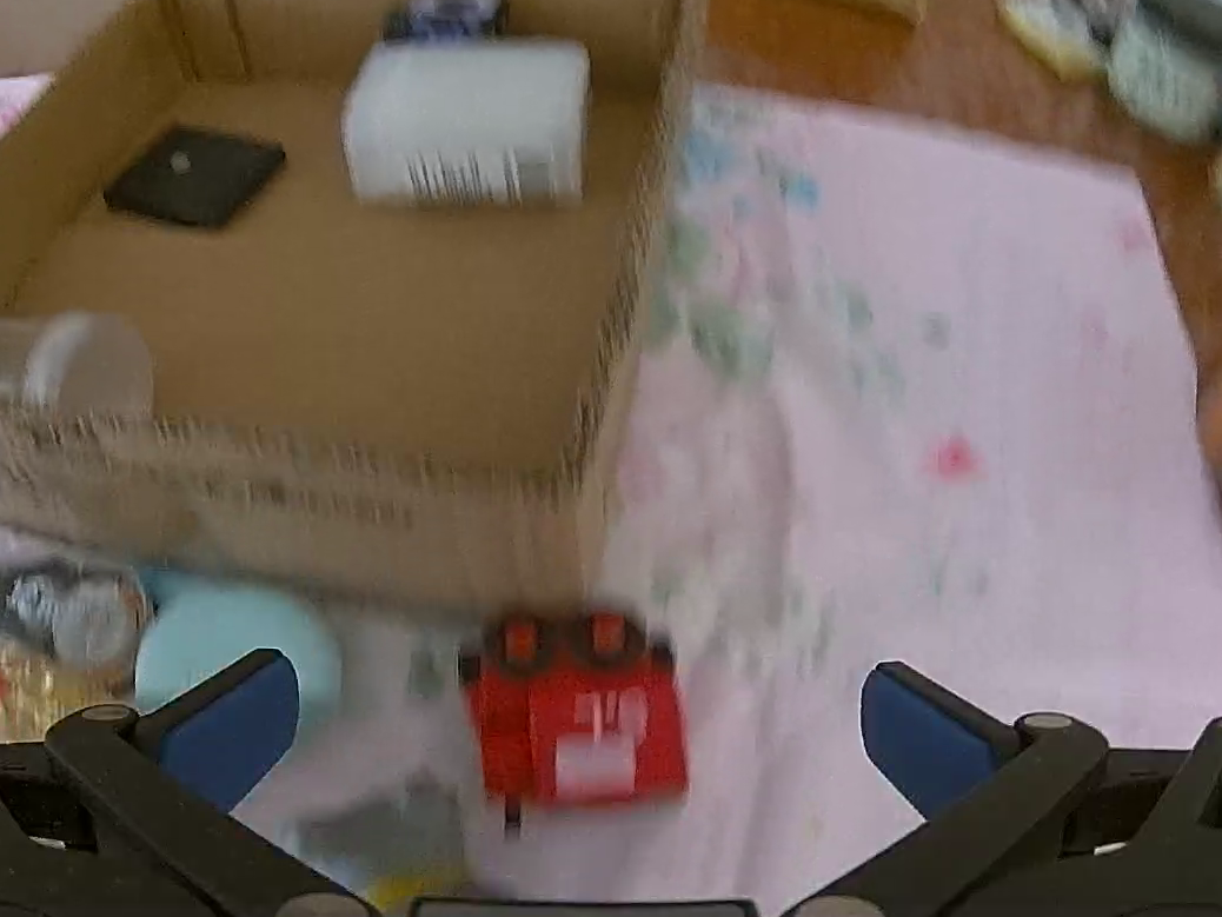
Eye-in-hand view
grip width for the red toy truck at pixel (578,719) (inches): 1.9
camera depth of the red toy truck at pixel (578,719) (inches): 7.7
